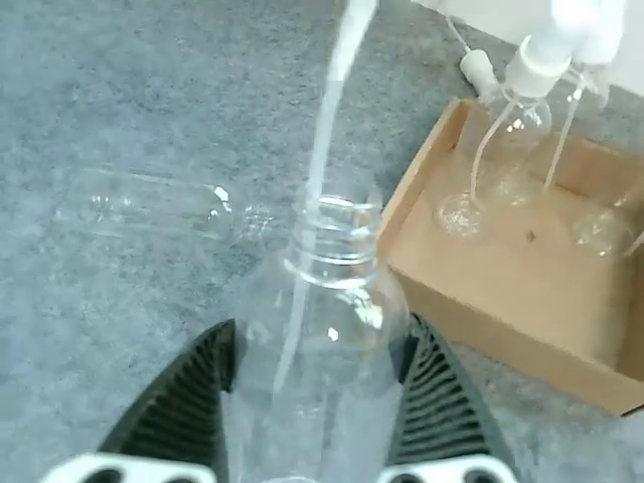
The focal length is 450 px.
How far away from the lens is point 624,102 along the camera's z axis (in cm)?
38.5

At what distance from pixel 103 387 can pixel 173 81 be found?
24.9 cm

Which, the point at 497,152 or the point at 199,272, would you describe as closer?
the point at 497,152

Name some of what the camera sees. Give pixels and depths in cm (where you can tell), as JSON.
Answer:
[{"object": "grey worktop", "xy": [122, 91], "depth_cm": 35.8}, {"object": "clear bottle", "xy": [332, 303]}]

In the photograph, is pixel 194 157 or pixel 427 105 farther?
pixel 427 105

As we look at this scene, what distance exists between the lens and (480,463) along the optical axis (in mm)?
76

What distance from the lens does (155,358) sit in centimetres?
23.6

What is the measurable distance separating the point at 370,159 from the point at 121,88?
0.679 ft

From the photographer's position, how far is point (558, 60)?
0.19 m

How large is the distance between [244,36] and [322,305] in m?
0.38

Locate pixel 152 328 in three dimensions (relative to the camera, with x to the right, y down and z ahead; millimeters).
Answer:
(-98, 46, 245)

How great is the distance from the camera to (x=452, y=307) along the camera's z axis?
0.23m

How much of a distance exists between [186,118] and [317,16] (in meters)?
0.18

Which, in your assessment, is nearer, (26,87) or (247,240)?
(247,240)

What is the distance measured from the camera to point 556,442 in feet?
0.73

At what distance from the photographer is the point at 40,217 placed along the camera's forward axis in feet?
0.93

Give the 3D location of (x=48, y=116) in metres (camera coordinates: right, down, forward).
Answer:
(-0.211, -0.094, 0.338)

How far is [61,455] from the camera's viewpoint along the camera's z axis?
20.8cm
